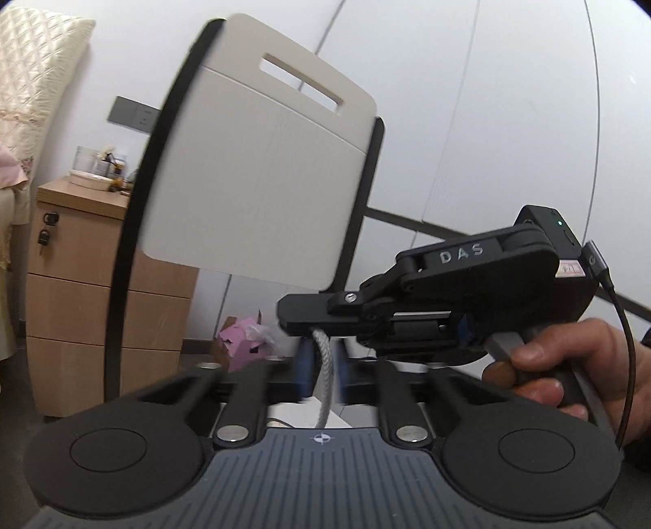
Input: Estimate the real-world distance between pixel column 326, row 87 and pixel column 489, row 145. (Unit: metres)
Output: ~0.392 m
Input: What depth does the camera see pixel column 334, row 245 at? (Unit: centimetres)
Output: ~47.5 cm
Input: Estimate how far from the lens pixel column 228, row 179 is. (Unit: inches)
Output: ~13.6 in
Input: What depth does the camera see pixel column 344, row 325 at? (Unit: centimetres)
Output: ~15.9 cm
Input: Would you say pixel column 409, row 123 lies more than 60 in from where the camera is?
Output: no
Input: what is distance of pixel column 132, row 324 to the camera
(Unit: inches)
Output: ~23.1 in
